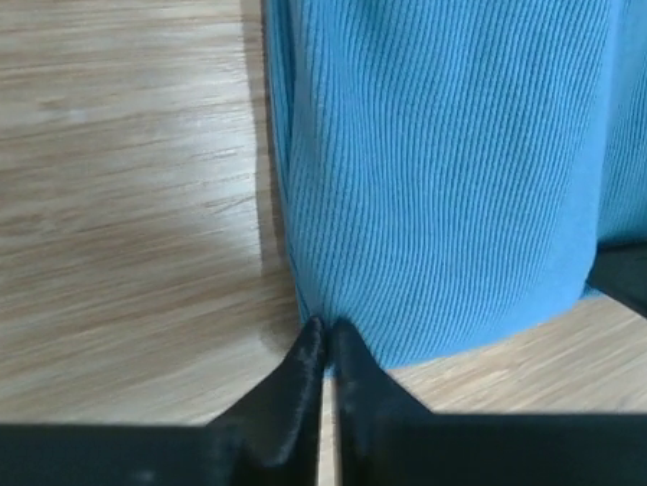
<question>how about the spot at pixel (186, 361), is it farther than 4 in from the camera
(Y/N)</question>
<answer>Y</answer>
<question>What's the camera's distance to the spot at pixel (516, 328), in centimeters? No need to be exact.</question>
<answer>Roughly 18 cm from the viewpoint.</answer>
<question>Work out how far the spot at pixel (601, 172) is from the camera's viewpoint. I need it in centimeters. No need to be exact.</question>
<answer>The spot at pixel (601, 172) sits about 18 cm away.</answer>
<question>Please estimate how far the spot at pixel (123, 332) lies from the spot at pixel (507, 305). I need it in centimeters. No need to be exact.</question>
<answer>Estimated: 11 cm.</answer>
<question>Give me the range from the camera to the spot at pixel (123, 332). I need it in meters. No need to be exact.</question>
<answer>It's roughly 0.13 m from the lens.</answer>
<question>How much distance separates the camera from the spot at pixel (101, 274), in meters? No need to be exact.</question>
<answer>Depth: 0.13 m.</answer>
